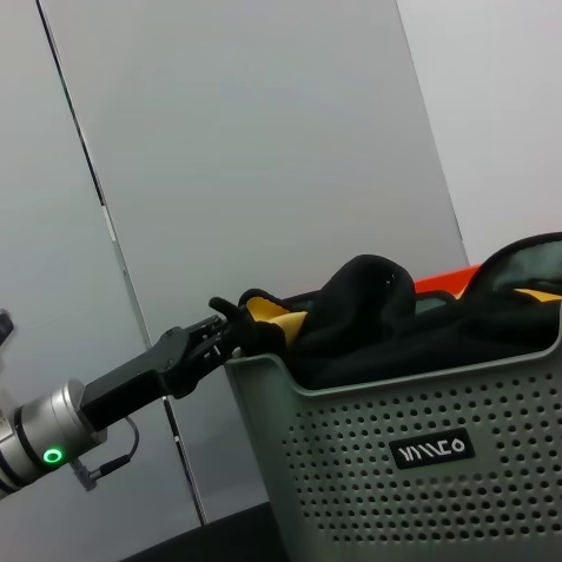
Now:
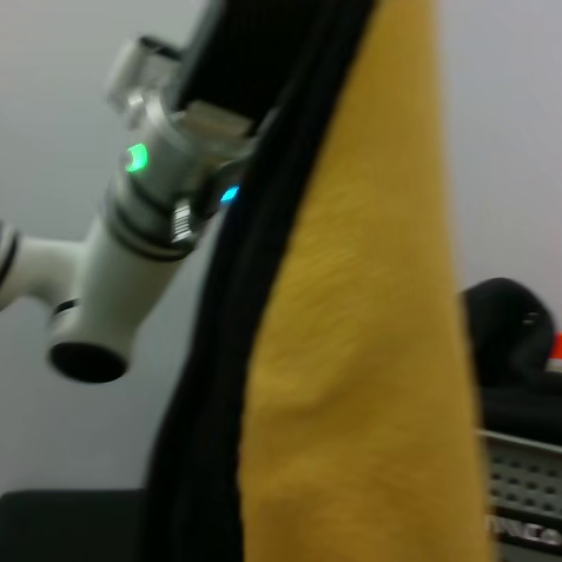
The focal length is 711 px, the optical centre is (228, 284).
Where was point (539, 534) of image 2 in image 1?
[450, 446]
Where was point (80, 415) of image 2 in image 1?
[62, 502]
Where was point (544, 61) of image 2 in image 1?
[339, 63]
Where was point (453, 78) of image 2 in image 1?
[271, 103]
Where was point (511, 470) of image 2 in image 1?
[409, 404]
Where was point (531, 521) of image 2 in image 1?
[439, 439]
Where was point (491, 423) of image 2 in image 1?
[379, 374]
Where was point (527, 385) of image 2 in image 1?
[398, 333]
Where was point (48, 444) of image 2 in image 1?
[43, 539]
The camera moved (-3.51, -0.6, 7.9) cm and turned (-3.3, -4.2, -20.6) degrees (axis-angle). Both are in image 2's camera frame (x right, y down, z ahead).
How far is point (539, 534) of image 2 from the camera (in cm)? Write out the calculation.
In image 1: (450, 446)
Lens distortion: small
Corrected for the turn = (450, 446) rotated by (3.3, 4.2, 20.6) degrees = (438, 485)
Parallax in x = 438 - 539 = -101 px
Pixels from centre = 438 - 228 = 210 px
Depth = (focal length * move right - pixels from centre * move ahead) / parallax = (711 * (-3.51) - 210 * 7.9) / (-101) = (-2495.61 - 1659) / (-101) = -4154.61 / (-101) = 41.1 cm
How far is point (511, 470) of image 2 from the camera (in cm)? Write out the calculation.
In image 1: (409, 404)
Lens distortion: small
Corrected for the turn = (409, 404) rotated by (3.3, 4.2, 20.6) degrees = (415, 431)
Parallax in x = 415 - 511 = -96 px
Pixels from centre = 415 - 228 = 187 px
Depth = (focal length * move right - pixels from centre * move ahead) / parallax = (711 * (-3.51) - 187 * 7.9) / (-96) = (-2495.61 - 1477.3) / (-96) = -3972.91 / (-96) = 41.4 cm
